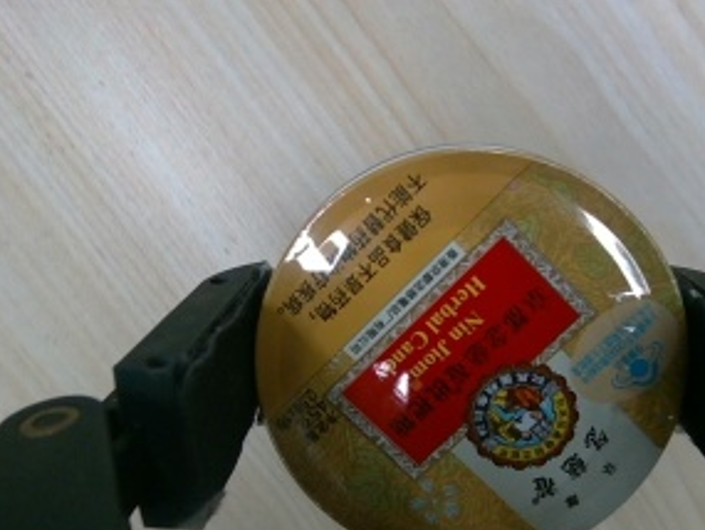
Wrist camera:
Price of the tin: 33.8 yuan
What's the range from the camera to the round gold-and-red glossy candy tin seen at (471, 370)? (Unit: centimetres) Tell me briefly.

7.6 cm.

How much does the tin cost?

The tin costs 33.8 yuan.

From where the camera is, is the spot at (627, 352) the more distant one compared to the spot at (159, 80)? (yes/no)

no

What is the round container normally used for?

Holding herbal candy

What depth does the camera see the spot at (87, 224) at? (Unit: centimetres) Answer in a sentence.

It's about 14.6 cm away.

Which is at less depth: the spot at (614, 53) or the spot at (471, 444)? Answer in a sentence.

The spot at (471, 444) is in front.

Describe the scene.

A round, glossy gold tin with a red label and Chinese writing sits between two black gripper fingers. Behind it is a pale surface with a wood-grain pattern.

